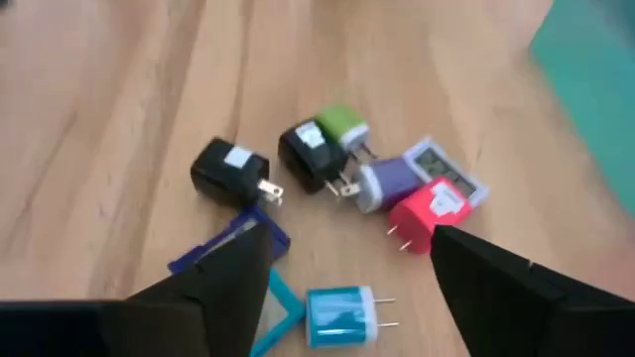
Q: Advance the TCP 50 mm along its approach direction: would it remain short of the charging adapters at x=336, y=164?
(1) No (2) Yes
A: 2
